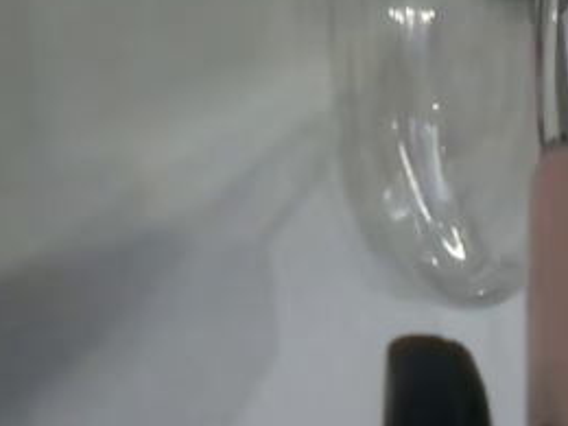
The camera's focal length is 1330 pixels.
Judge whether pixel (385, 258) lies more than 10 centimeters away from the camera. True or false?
true
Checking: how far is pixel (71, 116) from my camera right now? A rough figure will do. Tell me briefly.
13 centimeters.
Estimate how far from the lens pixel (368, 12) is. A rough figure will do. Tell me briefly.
About 18 centimeters.
